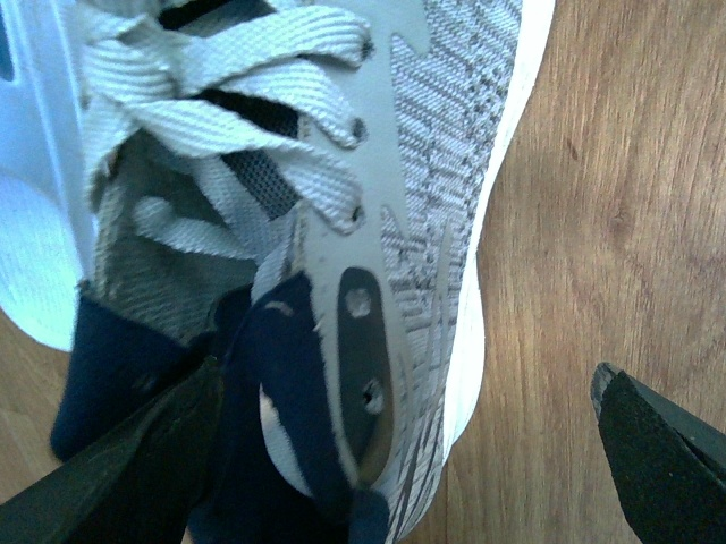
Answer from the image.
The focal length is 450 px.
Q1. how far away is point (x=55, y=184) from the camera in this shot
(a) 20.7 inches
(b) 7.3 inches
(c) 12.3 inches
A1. b

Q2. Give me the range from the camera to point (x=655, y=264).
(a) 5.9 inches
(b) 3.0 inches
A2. a

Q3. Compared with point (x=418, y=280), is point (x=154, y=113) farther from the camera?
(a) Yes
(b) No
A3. b

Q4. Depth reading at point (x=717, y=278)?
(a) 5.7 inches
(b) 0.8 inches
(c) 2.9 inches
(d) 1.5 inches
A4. a

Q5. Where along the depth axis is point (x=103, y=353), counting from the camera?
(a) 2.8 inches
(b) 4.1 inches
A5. a

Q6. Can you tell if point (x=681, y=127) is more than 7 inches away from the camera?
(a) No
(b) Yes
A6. a

